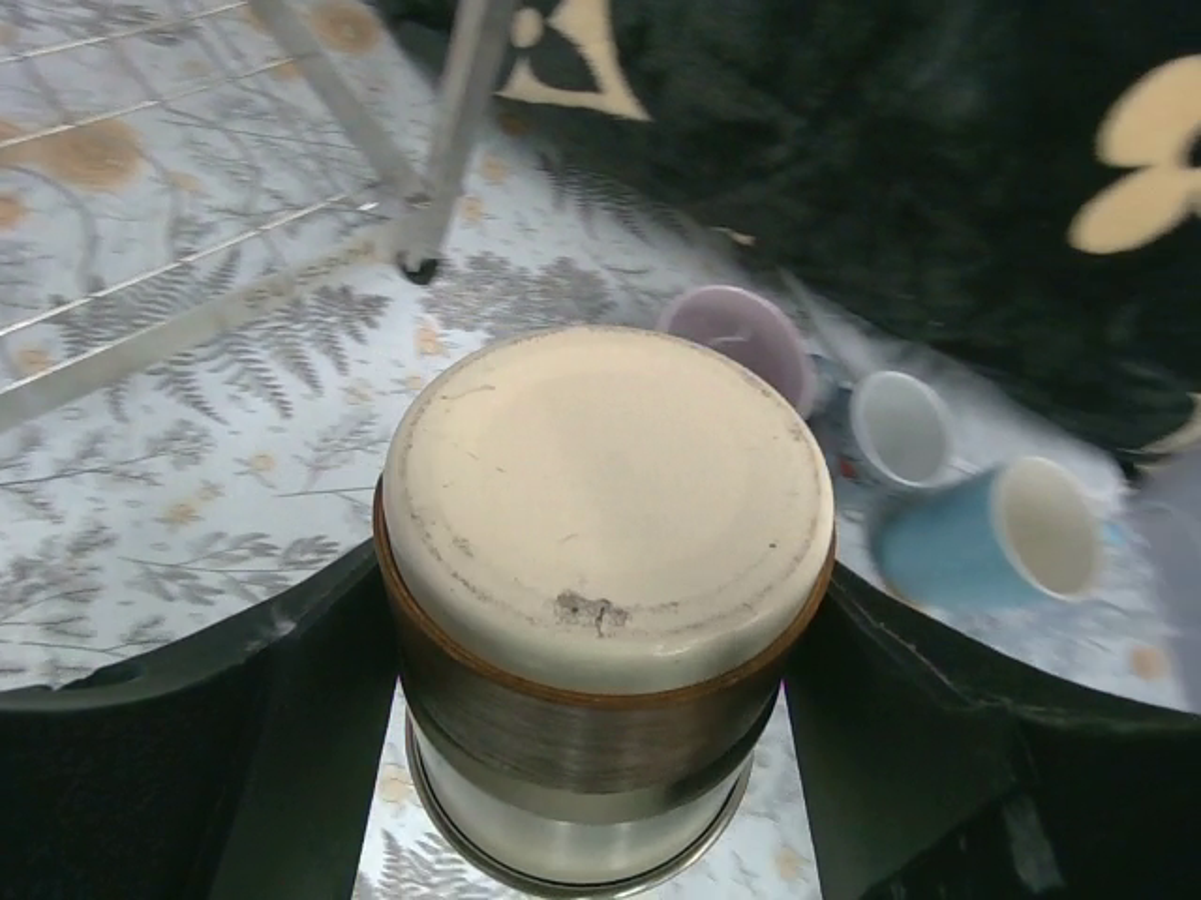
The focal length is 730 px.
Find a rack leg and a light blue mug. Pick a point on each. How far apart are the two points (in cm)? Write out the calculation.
Rack leg: at (432, 216), depth ≈ 37.1 cm
Light blue mug: at (1003, 539), depth ≈ 37.8 cm
Gap across the image ≈ 33.9 cm
Depth gap = 37.8 - 37.1 = 0.7 cm
Distance = √(gap across the image² + depth gap²) = √(33.9² + 0.7²) = 33.9 cm
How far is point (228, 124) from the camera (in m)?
0.403
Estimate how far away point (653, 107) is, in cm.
36.8
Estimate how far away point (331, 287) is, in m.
0.396
